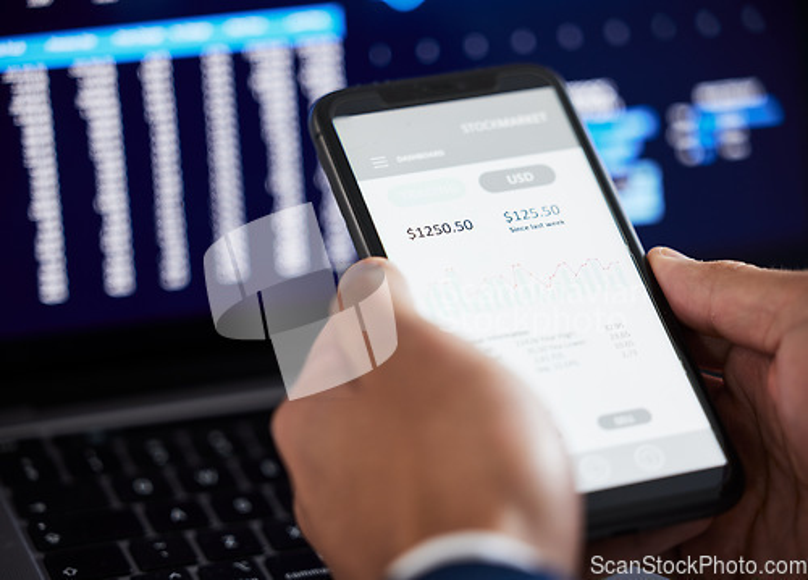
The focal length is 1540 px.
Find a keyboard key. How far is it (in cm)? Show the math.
Location: (83, 529)
Edge pixels: (29, 533), (139, 522)
Span in the image = √((139 - 29)² + (533 - 522)²) = 111 px
Actual span ≈ 3.1 cm
Depth = focal length × actual span / span in the image = 1540 × 3.1 / 111 = 43.0 cm
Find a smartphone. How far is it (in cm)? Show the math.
Location: (532, 275)
Edge pixels: (390, 84), (713, 511)
Span in the image = √((713 - 390)² + (511 - 84)²) = 535 px
Actual span ≈ 13.9 cm
Depth = focal length × actual span / span in the image = 1540 × 13.9 / 535 = 40.0 cm
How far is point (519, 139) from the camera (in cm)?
42.1
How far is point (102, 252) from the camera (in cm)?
50.7
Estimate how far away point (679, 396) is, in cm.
39.2
